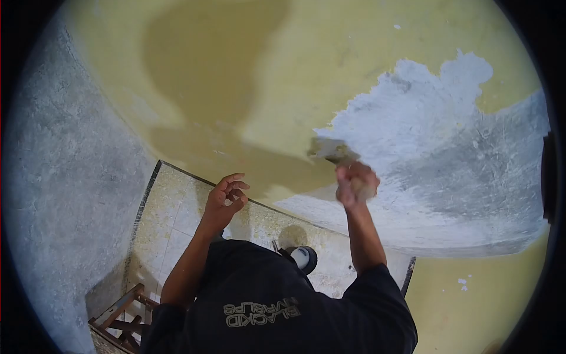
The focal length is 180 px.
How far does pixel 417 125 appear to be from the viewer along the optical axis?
0.20m

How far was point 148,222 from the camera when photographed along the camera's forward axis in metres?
1.12

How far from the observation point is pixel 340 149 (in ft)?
1.14

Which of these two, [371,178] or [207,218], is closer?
[371,178]

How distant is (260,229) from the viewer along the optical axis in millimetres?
1381

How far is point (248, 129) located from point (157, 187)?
48.10 inches

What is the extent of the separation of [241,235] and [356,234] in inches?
44.07

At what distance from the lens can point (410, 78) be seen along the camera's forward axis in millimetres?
145

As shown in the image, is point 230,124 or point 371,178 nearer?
point 371,178

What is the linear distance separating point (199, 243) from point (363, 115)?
1.280ft

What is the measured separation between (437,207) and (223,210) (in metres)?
0.60

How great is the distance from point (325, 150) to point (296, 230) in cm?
118.5

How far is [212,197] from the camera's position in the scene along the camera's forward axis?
0.36 m

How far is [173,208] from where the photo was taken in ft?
3.96

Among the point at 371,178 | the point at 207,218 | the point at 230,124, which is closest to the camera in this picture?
the point at 371,178

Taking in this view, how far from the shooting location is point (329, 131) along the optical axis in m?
0.31

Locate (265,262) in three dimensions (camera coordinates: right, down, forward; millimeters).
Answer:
(-32, 199, 392)

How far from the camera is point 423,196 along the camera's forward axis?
0.38 metres

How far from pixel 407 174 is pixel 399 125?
0.16 m

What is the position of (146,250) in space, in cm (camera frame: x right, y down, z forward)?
(-105.9, 58.6, 107.1)

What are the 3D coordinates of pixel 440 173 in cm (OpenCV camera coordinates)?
(33.6, -0.8, 26.5)

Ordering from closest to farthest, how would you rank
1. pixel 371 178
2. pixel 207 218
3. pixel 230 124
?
1. pixel 371 178
2. pixel 207 218
3. pixel 230 124
